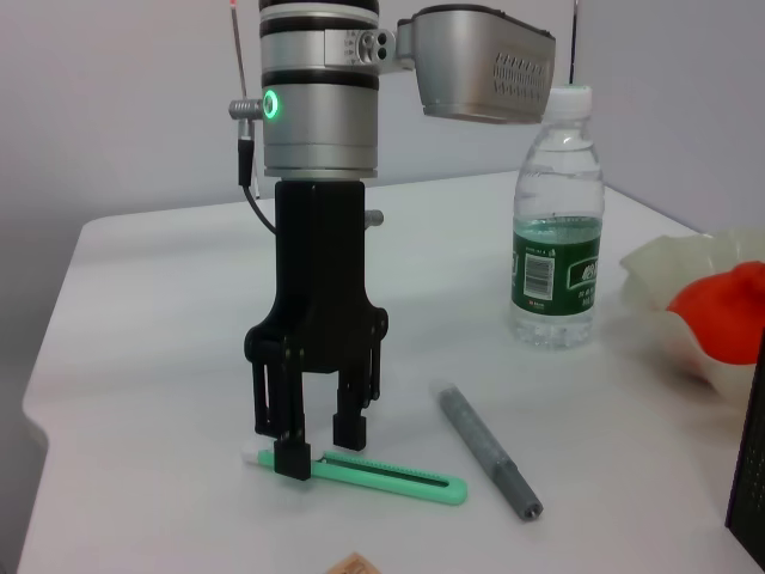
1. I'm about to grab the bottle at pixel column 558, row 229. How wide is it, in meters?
0.059
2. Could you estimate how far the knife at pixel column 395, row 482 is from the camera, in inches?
15.1
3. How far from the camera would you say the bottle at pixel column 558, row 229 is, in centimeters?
48.5
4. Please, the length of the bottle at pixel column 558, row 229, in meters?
0.180
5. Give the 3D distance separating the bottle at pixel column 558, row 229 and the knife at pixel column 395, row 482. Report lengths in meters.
0.206
